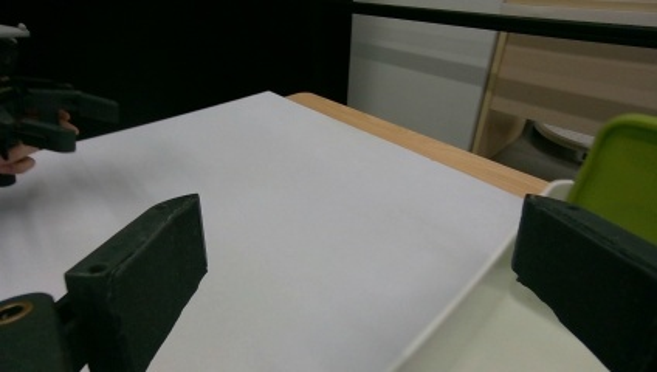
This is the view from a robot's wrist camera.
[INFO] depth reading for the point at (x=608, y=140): 13 cm.
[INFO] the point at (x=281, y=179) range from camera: 43 cm.
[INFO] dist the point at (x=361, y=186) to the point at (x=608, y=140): 29 cm.
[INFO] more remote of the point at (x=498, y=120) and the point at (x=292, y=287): The point at (x=498, y=120).
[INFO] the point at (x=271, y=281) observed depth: 29 cm.
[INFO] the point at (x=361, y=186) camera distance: 41 cm.
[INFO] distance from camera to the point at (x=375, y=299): 27 cm.
